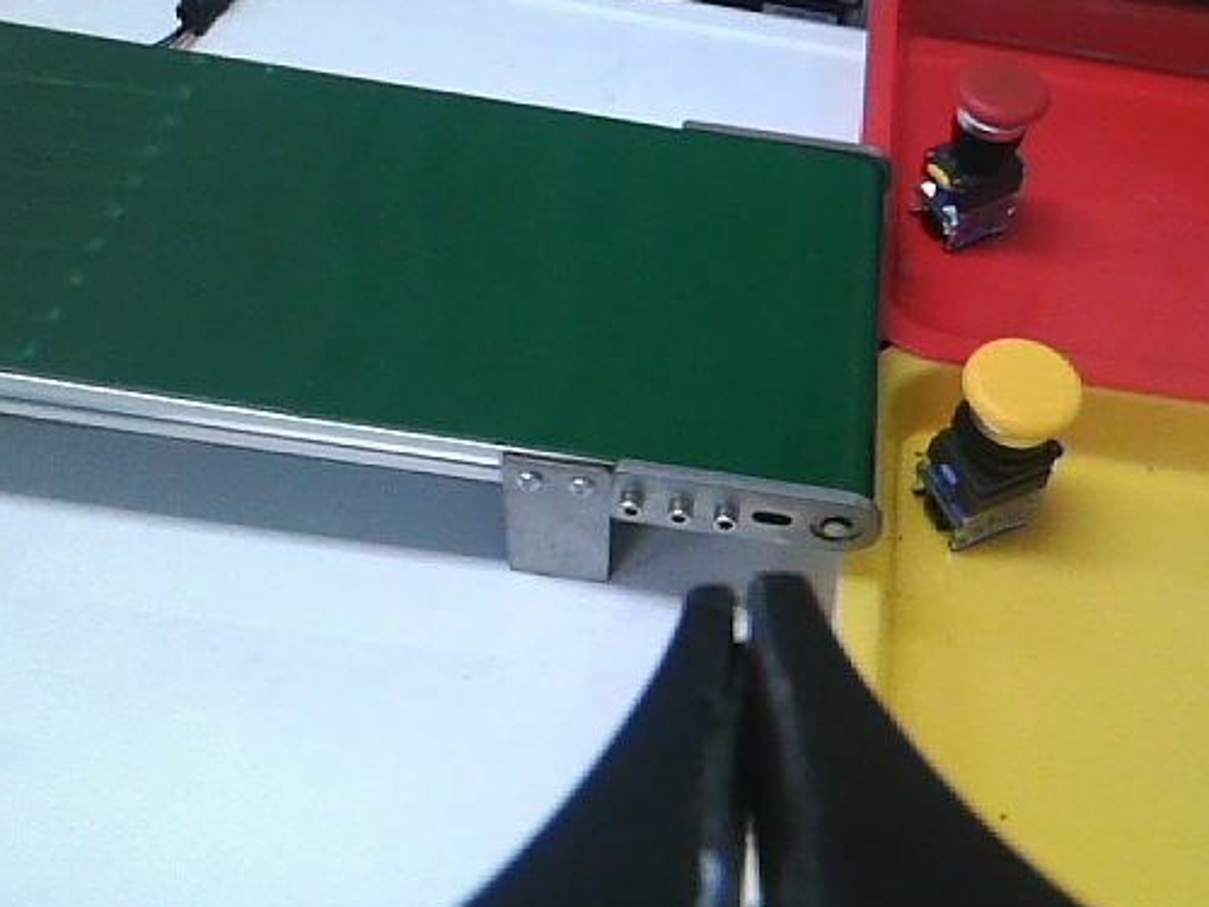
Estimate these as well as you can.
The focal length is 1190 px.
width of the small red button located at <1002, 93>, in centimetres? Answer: Around 3.5 centimetres across.
